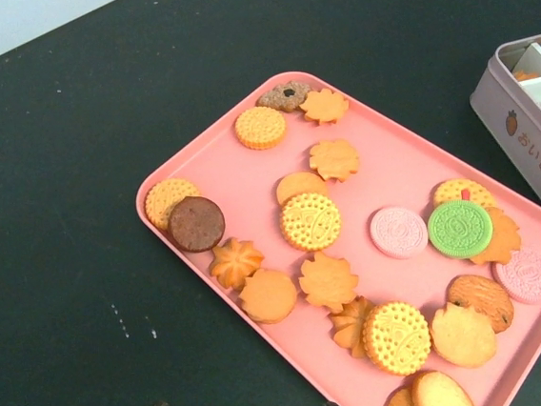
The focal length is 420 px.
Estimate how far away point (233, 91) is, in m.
0.428
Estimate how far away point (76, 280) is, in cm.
33.2
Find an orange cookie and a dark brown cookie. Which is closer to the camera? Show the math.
Orange cookie: at (332, 154), depth ~ 35.8 cm
Dark brown cookie: at (195, 216), depth ~ 32.3 cm
Comparison: 32.3 < 35.8
Closer to the camera: dark brown cookie
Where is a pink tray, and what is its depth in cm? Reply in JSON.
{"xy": [406, 165], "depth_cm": 35.9}
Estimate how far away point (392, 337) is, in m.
0.268
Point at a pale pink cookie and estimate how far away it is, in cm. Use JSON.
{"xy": [529, 278], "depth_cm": 29.5}
